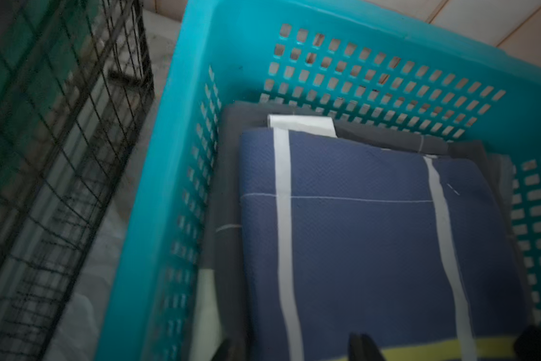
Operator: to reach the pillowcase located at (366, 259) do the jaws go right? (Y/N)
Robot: Y
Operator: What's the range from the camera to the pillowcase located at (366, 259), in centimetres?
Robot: 16.1
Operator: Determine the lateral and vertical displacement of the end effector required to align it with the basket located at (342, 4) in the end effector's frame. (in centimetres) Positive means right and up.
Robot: (2.3, 8.1)
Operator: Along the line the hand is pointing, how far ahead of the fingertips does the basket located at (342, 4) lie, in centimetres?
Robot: 12.2
